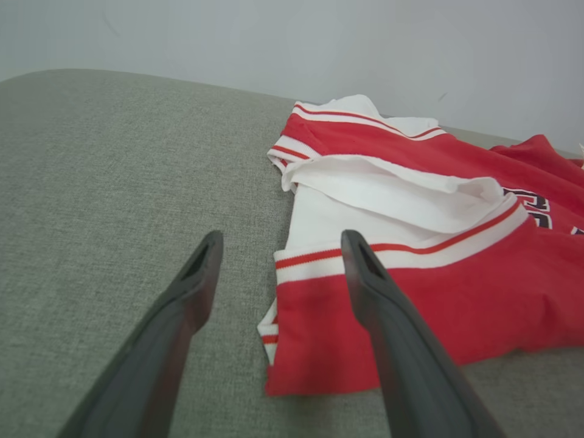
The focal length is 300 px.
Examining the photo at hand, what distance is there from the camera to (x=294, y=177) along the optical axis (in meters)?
0.19

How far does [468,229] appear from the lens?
172 millimetres

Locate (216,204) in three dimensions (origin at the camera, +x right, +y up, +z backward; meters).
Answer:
(-0.045, 0.009, -0.171)

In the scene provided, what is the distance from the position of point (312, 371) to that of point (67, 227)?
0.14 meters

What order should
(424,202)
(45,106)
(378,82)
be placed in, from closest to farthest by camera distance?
(424,202) < (45,106) < (378,82)

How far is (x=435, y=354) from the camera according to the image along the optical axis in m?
0.06

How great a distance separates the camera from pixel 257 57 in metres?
0.48

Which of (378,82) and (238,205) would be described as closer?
(238,205)

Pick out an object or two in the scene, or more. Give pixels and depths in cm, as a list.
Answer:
- white sleeve [376,194]: 18.2 cm

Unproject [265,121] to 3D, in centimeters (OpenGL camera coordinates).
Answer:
(-2.5, 8.9, -26.9)

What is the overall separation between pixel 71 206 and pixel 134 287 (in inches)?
2.65

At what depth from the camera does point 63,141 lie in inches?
7.65

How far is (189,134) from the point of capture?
22.6cm

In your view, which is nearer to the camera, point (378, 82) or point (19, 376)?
point (19, 376)

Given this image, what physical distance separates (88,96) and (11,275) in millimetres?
205

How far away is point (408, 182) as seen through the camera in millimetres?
185

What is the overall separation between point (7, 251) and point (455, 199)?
242 mm

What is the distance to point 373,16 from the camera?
454 mm
